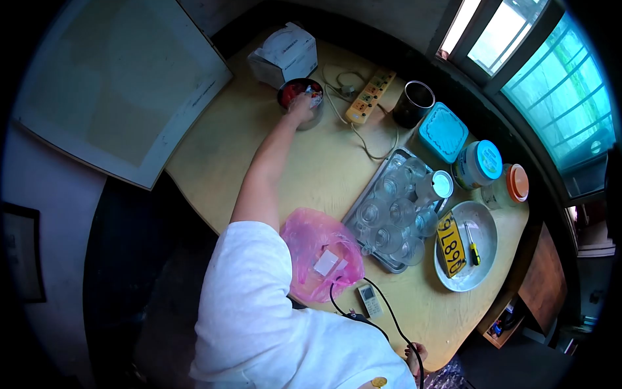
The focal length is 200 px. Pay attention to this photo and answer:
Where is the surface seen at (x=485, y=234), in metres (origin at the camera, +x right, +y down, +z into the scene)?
(0.634, 0.148, 0.523)

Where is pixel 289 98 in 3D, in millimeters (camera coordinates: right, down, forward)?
(-62, -274, 533)

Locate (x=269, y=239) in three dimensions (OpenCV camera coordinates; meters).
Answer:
(-0.047, 0.051, 0.226)

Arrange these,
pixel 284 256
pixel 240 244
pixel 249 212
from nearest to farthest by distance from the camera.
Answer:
pixel 240 244, pixel 284 256, pixel 249 212

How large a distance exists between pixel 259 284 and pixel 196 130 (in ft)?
2.336

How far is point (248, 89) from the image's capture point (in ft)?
2.165

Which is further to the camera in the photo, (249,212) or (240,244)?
(249,212)

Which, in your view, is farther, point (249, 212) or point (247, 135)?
point (247, 135)

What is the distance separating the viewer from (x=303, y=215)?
555 mm

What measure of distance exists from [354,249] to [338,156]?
289 mm

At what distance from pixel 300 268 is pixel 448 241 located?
1.504 ft

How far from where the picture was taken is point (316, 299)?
0.474 metres

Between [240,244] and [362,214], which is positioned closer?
[240,244]

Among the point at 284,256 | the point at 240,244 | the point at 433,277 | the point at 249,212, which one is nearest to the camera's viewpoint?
the point at 240,244

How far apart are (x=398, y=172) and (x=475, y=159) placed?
0.816ft

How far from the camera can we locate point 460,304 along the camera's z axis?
1.646 ft

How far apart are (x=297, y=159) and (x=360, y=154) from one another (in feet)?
0.654

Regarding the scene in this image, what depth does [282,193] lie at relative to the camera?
61.6 centimetres

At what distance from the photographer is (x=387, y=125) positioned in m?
0.630

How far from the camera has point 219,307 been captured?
5.33 inches

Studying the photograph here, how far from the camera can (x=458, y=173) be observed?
0.529 m

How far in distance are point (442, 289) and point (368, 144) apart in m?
0.558

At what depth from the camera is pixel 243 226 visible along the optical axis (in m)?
0.225
